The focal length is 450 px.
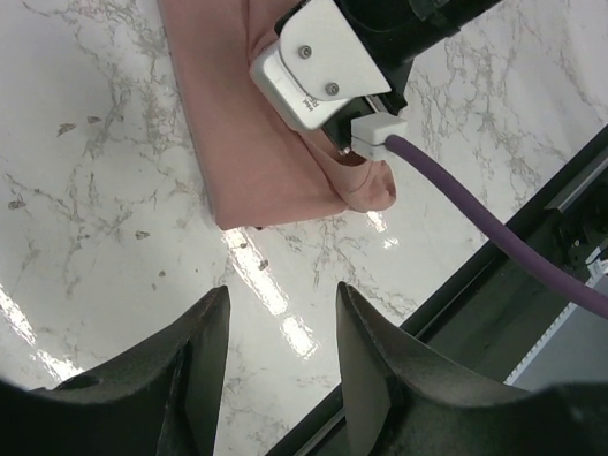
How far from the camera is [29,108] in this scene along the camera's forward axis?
30.2 centimetres

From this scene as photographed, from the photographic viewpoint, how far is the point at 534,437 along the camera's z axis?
0.038 meters

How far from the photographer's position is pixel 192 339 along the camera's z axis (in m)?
0.095

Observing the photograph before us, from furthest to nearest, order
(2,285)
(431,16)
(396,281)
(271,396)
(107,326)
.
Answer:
(396,281) → (271,396) → (107,326) → (2,285) → (431,16)

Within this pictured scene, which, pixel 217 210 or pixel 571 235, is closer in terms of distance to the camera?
pixel 217 210

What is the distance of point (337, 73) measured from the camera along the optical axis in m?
0.200

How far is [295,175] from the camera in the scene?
364 mm

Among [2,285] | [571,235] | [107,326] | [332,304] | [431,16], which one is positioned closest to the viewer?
[431,16]

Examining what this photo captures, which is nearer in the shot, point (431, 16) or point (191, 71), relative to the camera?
point (431, 16)

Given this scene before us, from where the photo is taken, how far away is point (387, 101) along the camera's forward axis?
25.0 cm

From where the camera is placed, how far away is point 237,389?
0.374 metres

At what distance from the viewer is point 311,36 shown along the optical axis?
19.5cm

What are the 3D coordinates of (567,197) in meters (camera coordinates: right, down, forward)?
(0.337, -0.039, 0.589)

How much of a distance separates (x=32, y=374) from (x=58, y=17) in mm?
251

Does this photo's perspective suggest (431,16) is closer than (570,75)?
Yes

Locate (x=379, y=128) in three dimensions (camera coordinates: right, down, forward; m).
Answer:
(0.031, -0.042, 0.192)

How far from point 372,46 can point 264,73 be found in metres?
0.087

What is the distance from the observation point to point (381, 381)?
0.259ft

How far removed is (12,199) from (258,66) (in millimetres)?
209

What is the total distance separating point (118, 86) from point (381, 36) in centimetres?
19.7

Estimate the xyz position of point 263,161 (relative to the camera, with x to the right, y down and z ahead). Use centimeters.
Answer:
(-3.2, -5.1, 35.0)

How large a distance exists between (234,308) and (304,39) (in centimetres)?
23.9

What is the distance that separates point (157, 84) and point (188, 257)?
0.445ft
